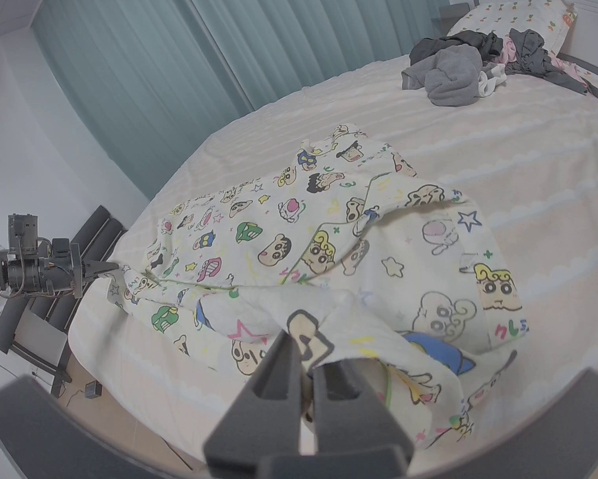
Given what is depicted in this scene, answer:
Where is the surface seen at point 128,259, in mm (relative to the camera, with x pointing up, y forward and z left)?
(-72, 492, 500)

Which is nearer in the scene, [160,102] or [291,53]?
[291,53]

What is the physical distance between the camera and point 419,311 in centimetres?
14.0

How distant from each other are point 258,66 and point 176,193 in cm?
111.9

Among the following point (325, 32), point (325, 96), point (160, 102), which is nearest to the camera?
point (325, 96)

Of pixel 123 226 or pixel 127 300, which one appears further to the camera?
pixel 123 226

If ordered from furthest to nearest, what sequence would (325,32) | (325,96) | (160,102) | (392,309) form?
(160,102)
(325,32)
(325,96)
(392,309)

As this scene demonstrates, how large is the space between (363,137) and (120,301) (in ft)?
1.807

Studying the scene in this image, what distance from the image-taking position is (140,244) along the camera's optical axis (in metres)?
0.516

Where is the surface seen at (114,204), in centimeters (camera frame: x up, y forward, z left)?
(30.8, 163.8, 191.9)

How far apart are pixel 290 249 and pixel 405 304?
140 mm

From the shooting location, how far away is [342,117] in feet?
1.499

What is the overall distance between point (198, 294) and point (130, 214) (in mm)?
2335

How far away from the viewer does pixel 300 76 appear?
3.728 ft

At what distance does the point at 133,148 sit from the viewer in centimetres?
153.5

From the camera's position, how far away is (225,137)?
94.7 centimetres

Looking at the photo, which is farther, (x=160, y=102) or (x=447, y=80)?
(x=160, y=102)

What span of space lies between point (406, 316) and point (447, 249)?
72 millimetres

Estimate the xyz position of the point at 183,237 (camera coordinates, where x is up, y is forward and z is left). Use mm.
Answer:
(1, 403, 249)

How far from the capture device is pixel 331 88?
0.725m

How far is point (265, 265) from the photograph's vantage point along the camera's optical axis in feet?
0.784

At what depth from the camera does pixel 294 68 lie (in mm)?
1093

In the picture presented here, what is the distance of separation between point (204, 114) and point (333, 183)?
162.8cm
